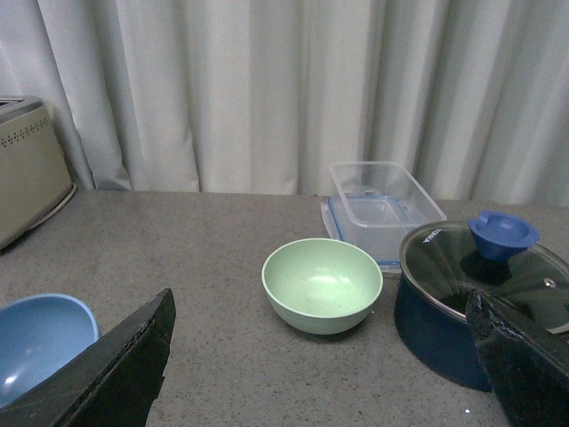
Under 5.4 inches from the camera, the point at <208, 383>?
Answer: no
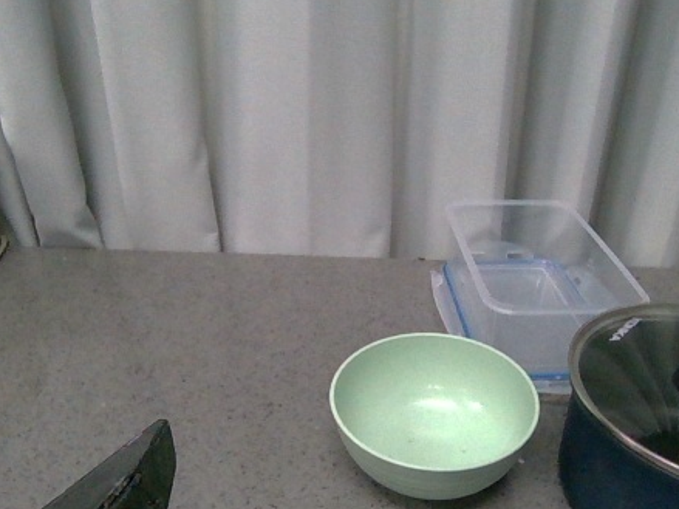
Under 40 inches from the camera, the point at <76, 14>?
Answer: yes
